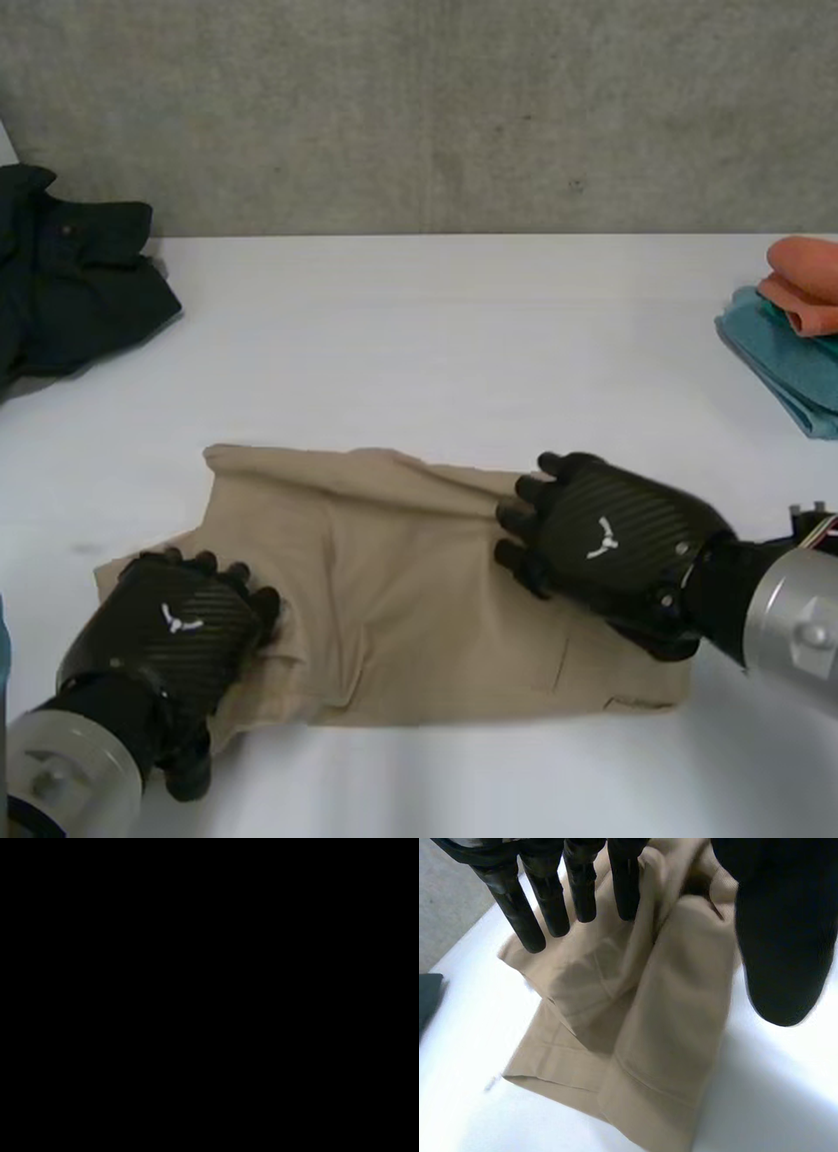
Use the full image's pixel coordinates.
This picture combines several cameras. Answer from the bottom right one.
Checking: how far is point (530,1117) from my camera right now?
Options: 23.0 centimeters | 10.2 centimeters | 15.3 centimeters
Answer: 23.0 centimeters
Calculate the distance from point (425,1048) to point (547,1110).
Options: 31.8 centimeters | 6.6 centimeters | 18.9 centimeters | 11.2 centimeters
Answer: 31.8 centimeters
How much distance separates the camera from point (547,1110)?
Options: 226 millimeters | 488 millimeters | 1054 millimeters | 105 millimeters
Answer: 226 millimeters
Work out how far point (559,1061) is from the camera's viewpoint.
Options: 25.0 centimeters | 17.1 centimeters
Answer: 25.0 centimeters
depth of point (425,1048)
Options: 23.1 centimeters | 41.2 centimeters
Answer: 41.2 centimeters
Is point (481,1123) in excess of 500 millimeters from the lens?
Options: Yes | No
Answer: No
